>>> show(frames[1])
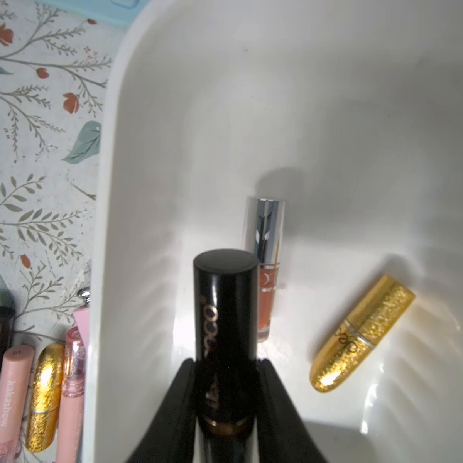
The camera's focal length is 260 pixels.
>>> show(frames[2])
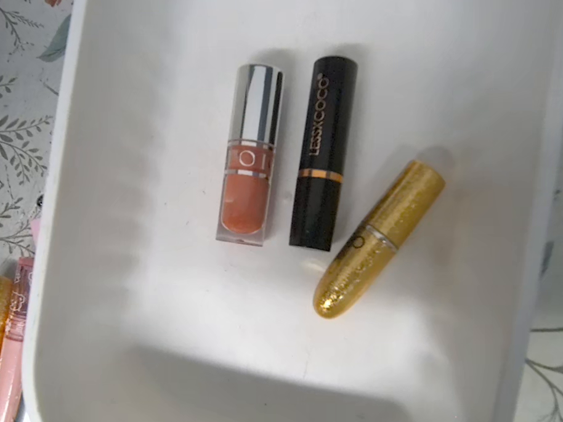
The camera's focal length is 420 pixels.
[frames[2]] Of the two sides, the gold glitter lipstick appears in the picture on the right.
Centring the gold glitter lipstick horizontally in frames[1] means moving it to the left.
